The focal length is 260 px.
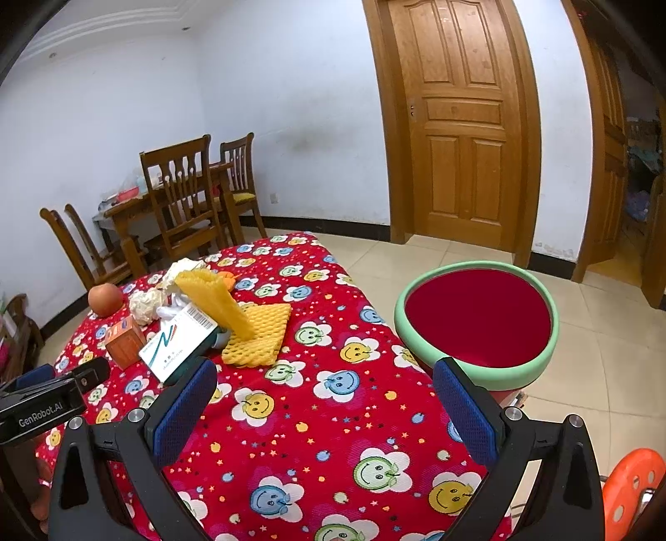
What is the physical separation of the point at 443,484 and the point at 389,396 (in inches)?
3.37

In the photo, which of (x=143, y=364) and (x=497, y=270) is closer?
(x=143, y=364)

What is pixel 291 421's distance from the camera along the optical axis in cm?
18.2

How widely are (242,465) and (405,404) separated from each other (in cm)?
13.2

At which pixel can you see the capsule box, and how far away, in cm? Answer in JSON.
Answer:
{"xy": [179, 341], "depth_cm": 23.1}

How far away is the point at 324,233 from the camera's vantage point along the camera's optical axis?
2.10 metres

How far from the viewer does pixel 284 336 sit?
0.841 ft

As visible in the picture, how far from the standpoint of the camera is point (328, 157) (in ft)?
5.69

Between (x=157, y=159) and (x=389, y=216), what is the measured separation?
1475 mm

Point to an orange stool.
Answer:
[633,483]

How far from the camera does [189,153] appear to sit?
1039 mm

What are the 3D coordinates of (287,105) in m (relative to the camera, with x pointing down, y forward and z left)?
(-1.414, 1.653, 0.318)

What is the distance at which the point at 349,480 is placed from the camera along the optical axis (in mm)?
134

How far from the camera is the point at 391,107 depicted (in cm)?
127.8

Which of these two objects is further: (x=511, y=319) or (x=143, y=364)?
(x=511, y=319)

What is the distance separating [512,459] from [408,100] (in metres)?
1.90

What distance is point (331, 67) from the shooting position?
1.30 meters

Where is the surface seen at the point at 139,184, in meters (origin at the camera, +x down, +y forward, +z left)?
(-0.741, 1.425, 1.388)

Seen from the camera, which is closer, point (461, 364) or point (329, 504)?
point (329, 504)
